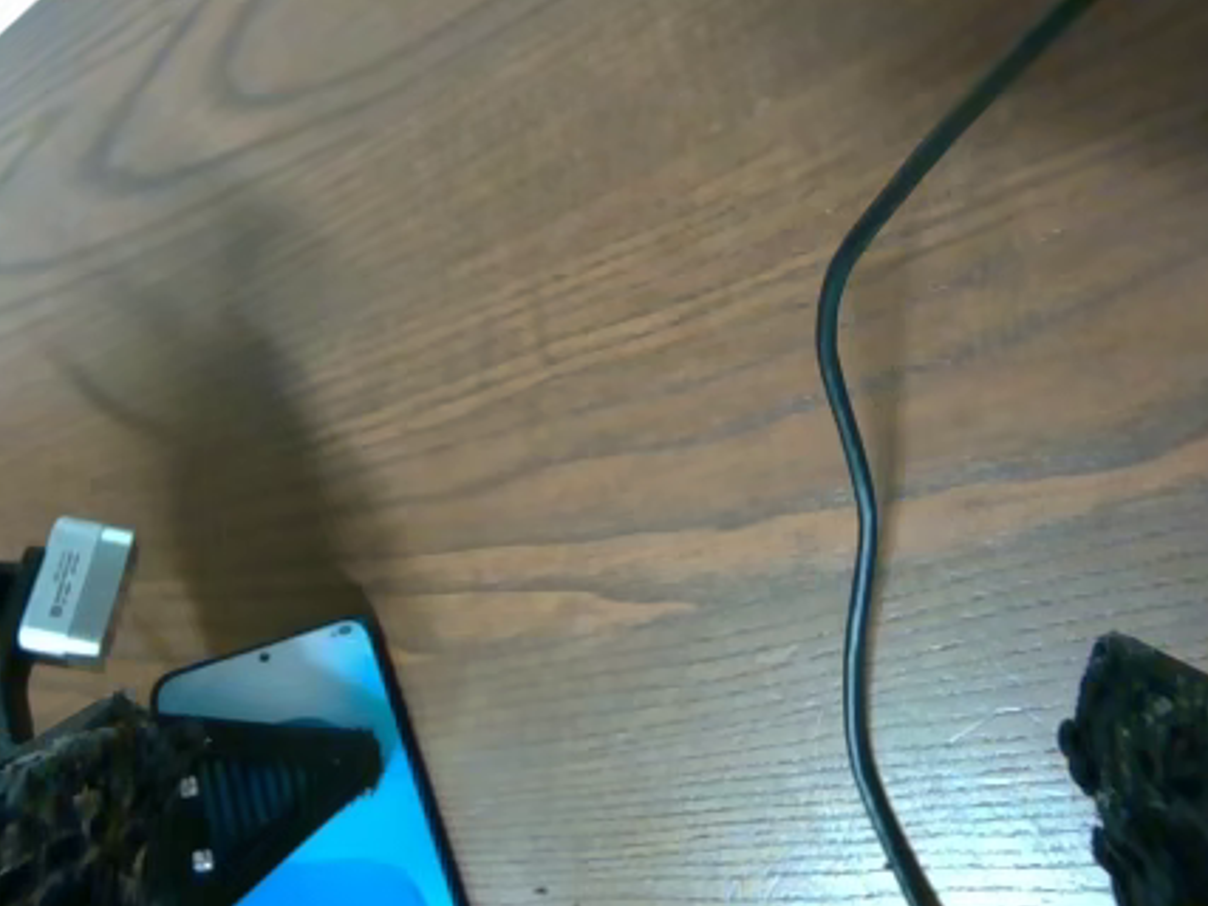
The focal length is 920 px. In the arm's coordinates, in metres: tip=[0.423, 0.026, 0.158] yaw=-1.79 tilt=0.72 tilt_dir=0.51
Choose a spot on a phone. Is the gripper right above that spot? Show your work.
Phone: at (372, 876)
Spot straight below the gripper: (909, 599)
Error right in the picture ~ -0.183 m
Error up in the picture ~ -0.107 m
Picture right, in the arm's axes = (cos(yaw), sin(yaw)) = (cos(-1.79), sin(-1.79)) = (-0.217, -0.976)
Picture up, in the arm's axes = (-sin(yaw), cos(yaw)) = (0.976, -0.217)
Move = error right * picture right + error up * picture up = -0.183 * (-0.217, -0.976) + (-0.107) * (0.976, -0.217) = (-0.065, 0.202) m
Goal = tip + move = (0.423, 0.026) + (-0.065, 0.202) = (0.358, 0.228) m
Length of the move = sqrt((-0.065)**2 + 0.202**2) = 0.212 m
Lined up (within 0.02 m)? 0.212 >= 0.02, so no
